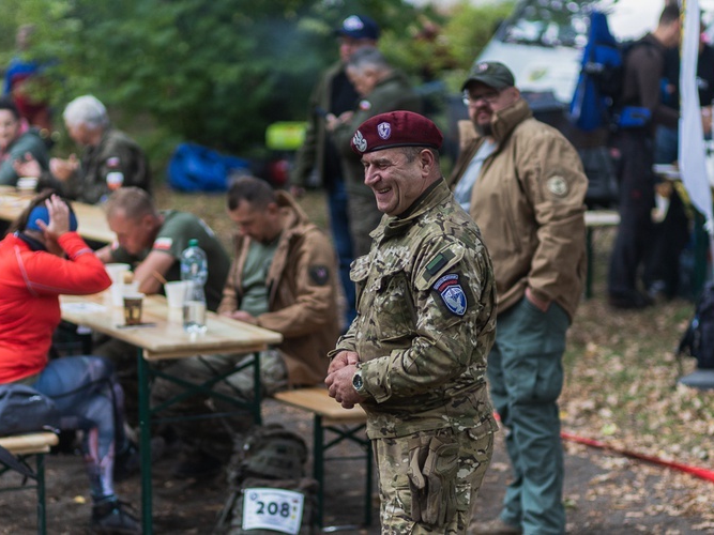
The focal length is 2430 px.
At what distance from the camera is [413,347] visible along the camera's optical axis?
7.21 m

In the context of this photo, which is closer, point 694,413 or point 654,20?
point 694,413

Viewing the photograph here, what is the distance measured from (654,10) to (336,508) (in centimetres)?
1092

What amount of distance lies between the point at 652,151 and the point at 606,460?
5.98 m

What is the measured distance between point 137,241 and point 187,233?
0.34 meters

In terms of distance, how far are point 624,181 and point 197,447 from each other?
6952mm

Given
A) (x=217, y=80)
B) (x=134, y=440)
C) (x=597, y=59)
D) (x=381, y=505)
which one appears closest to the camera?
(x=381, y=505)

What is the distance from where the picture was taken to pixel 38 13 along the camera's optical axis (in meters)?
31.2

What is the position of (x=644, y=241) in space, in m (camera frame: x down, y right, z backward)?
(-0.21, 2.36, -19.89)

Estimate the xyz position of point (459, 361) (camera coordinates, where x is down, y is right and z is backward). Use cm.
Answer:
(28, 30, -719)

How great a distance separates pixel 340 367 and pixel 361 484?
19.2 feet

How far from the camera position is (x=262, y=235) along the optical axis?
13075 mm

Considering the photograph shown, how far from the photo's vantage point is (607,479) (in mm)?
13291

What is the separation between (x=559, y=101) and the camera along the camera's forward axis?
73.2 feet

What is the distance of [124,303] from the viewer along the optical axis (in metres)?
11.8

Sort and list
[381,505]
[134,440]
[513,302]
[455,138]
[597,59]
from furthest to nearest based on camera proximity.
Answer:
1. [455,138]
2. [597,59]
3. [134,440]
4. [513,302]
5. [381,505]

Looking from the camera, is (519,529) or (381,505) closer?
(381,505)

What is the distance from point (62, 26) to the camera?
30413mm

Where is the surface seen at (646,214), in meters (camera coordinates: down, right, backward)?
(-0.43, 2.35, -19.72)

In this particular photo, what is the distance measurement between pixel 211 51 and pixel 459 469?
22.0 meters

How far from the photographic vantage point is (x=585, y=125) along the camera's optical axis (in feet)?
63.1

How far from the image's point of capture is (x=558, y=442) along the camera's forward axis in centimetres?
1090

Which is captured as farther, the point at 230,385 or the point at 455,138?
the point at 455,138
